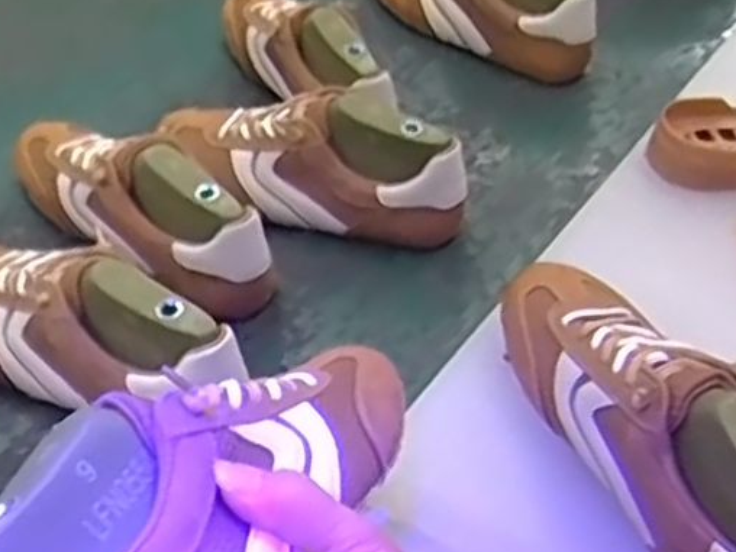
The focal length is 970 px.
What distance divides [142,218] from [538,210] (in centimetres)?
31.0

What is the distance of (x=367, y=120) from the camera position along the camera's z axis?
72.1 centimetres

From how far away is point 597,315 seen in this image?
21.25 inches

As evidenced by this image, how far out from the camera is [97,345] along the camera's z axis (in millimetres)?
588

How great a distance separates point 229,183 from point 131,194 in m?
0.11

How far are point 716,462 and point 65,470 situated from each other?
0.28 m

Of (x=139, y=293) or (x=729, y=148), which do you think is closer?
(x=139, y=293)

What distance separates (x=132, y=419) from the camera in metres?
0.35

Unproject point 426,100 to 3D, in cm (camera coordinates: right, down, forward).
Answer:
(5.4, -16.0, 91.4)

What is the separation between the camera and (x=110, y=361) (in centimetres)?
58.7

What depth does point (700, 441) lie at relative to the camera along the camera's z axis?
0.44m

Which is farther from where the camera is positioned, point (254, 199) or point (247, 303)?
point (254, 199)

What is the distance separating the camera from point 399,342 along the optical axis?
678mm

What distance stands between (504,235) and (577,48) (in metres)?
0.27

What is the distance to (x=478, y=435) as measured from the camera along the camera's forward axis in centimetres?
55.2

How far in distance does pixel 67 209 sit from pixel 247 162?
0.14 m

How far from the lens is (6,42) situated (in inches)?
37.23

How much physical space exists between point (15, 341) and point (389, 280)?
268 millimetres

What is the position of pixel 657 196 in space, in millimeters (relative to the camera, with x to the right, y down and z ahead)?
(218, -59, 740)

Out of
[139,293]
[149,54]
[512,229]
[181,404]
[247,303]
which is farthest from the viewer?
[149,54]

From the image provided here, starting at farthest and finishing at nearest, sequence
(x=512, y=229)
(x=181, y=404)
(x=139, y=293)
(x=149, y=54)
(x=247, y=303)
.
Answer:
1. (x=149, y=54)
2. (x=512, y=229)
3. (x=247, y=303)
4. (x=139, y=293)
5. (x=181, y=404)

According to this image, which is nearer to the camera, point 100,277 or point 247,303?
point 100,277

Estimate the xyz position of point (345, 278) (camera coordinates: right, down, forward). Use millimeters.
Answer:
(-17, 3, 729)
